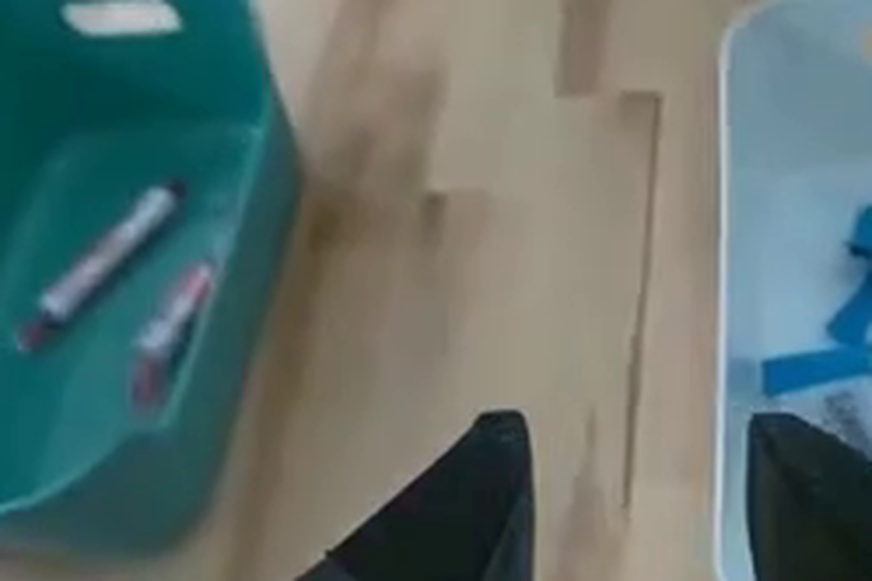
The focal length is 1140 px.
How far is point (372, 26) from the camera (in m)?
0.485
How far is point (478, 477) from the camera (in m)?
0.089
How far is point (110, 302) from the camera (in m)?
0.430
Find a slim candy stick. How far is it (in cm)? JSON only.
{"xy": [127, 236], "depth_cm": 43.3}
